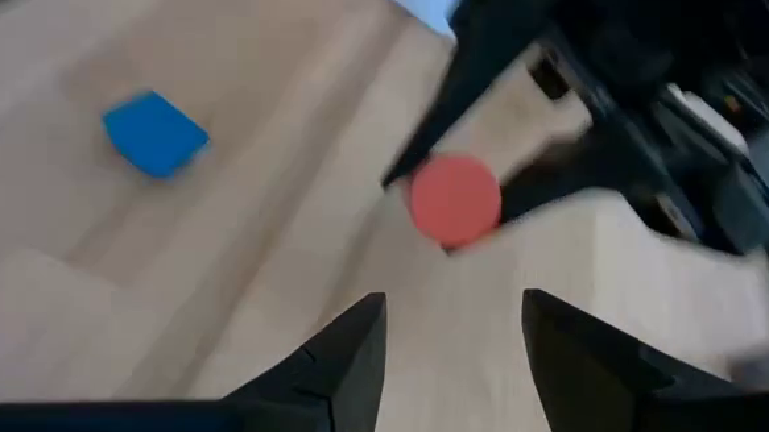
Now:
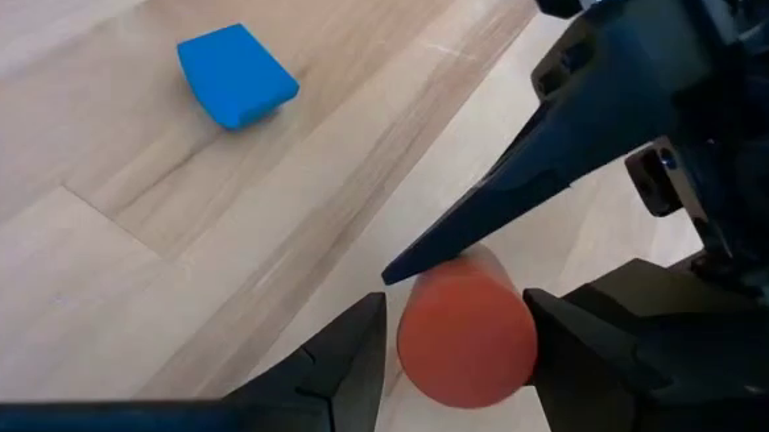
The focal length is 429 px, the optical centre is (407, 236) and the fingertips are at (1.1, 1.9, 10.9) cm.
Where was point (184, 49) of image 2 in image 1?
[110, 120]
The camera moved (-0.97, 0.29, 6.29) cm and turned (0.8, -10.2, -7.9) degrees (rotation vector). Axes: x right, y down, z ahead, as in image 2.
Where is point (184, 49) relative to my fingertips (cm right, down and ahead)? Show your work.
In image 1: (110, 120)
Lens distortion: small
With the camera's turn undone = (110, 120) rotated by (-0.8, 10.2, 7.9) degrees = (228, 106)
Shift in y = 106 - 49 = 57 px
Pixels from centre = 106 - 236 = -130 px
Depth = (focal length * move down - pixels from centre * move ahead) / shift = (429 * 0.29 - (-130) * 6.29) / 57 = (124.41 - (-817.7)) / 57 = 942.11 / 57 = 16.5 cm
Right of the camera: about -8.7 cm
Down from the camera: about -7.3 cm
From the fingertips = (right, down, depth) - fingertips = (-8.7, -7.3, 16.5) - (1.1, 1.9, 10.9) = (-9.8, -9.2, 5.6) cm
If I closed now, would that point be between the fingertips? no
